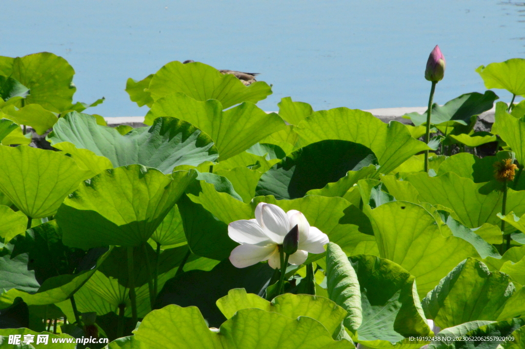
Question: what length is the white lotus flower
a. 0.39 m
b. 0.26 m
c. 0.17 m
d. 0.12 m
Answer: c

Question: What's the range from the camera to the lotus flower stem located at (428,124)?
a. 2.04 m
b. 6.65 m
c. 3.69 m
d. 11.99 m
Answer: a

